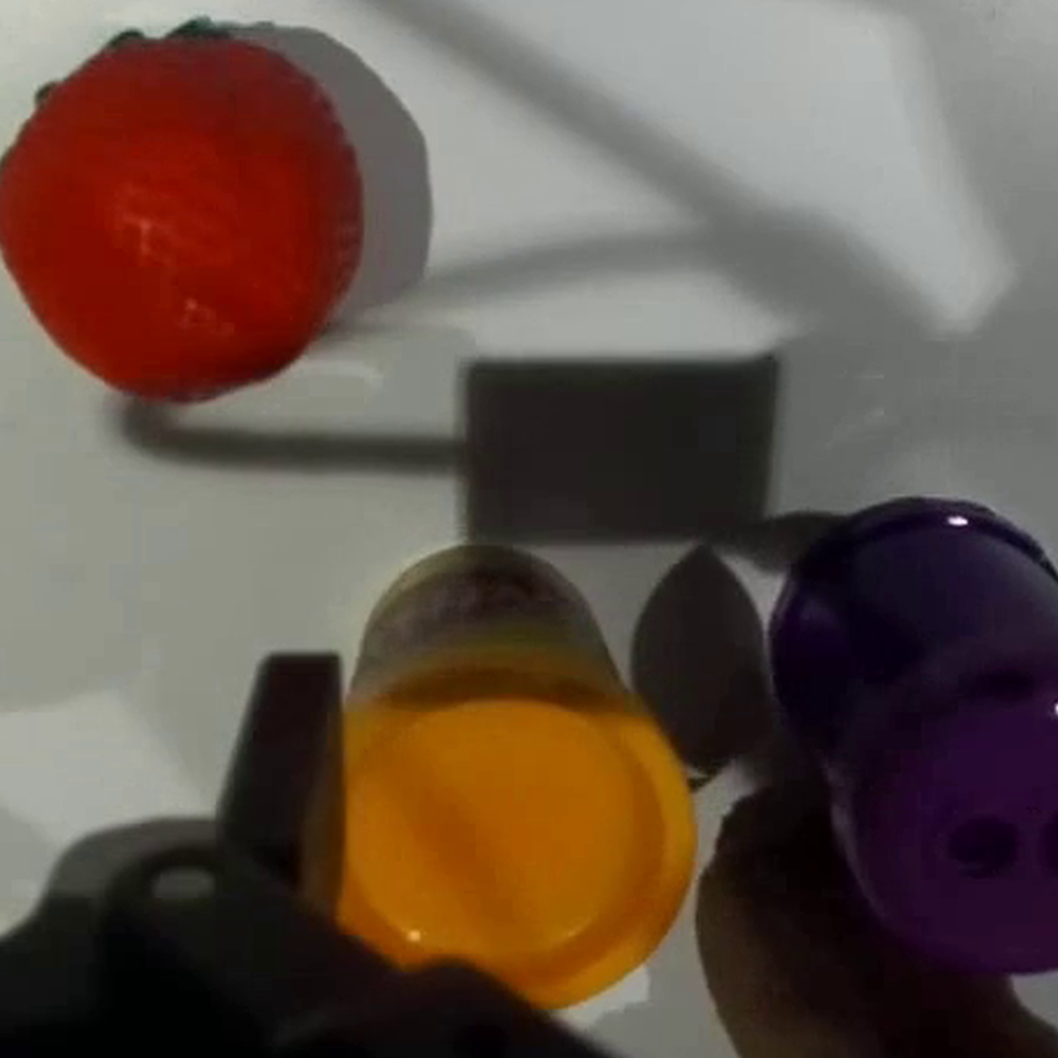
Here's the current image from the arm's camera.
For my lab report, what is the width of the red strawberry?
(A) 46 mm
(B) 295 mm
(C) 85 mm
(D) 158 mm
A

Depth of the red strawberry from the viewer?
(A) 314 mm
(B) 197 mm
(C) 499 mm
B

What depth would a depth sensor at the camera report for the purple cup @ 1008,776?
(A) 132 mm
(B) 83 mm
(C) 336 mm
(D) 211 mm
D

how far away is the orange-lidded cup @ 511,831 from the camera in this shot
(A) 211 mm
(B) 371 mm
(C) 120 mm
A

